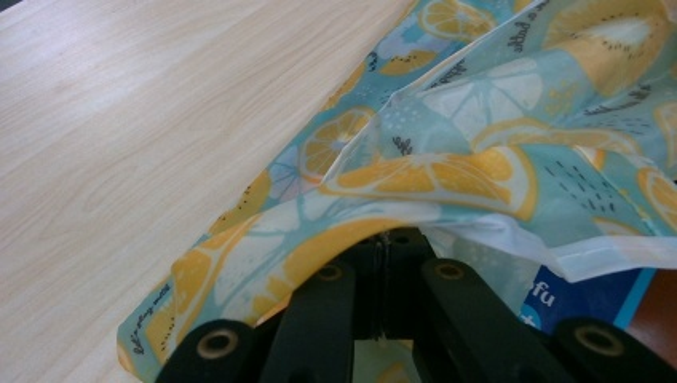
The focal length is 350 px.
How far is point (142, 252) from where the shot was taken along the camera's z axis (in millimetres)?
194

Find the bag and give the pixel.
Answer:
(340,155)

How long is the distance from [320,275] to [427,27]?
6.92 inches

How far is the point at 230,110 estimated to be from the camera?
8.95 inches

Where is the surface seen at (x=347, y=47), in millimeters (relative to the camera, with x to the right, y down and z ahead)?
(6, -104, 249)

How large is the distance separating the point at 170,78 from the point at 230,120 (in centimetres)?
5.5

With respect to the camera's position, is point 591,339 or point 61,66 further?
point 61,66

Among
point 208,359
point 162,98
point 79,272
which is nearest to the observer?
point 208,359

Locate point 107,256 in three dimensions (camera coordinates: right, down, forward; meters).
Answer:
(-0.130, 0.036, 0.193)

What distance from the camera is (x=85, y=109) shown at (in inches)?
8.84

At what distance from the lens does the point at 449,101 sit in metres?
0.161

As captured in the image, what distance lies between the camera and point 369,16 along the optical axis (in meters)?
0.260

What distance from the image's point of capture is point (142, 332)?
0.550 feet

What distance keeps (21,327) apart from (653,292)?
0.978ft

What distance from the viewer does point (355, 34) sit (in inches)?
9.99

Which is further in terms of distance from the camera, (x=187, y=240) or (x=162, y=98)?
(x=162, y=98)

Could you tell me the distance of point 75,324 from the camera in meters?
0.180

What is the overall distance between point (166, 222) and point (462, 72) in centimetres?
18.1
